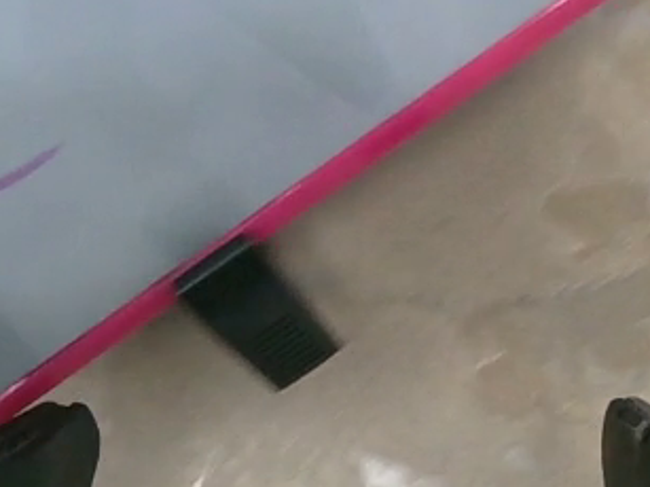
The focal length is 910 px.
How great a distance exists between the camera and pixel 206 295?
161 mm

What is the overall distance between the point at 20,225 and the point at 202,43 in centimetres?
4.4

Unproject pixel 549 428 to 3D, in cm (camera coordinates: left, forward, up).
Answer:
(-4.4, 17.6, -3.7)

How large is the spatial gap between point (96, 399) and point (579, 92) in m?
0.104

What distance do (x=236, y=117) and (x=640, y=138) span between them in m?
0.074

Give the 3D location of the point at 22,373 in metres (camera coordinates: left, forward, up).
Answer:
(0.054, 0.166, -0.023)

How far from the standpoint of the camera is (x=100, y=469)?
0.561 feet

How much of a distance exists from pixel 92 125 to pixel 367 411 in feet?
0.236

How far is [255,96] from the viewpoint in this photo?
6.25 inches

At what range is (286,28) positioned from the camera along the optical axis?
0.157 metres

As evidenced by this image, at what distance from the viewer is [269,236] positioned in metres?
0.164

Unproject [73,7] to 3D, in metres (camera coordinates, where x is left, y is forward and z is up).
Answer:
(0.041, 0.154, 0.039)

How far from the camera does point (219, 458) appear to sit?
0.172 meters

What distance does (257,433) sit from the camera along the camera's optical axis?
172 mm

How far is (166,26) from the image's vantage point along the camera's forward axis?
156 mm

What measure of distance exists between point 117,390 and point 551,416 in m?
0.083

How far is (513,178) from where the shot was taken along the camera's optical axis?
16.5cm

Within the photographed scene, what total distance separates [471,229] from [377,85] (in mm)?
31
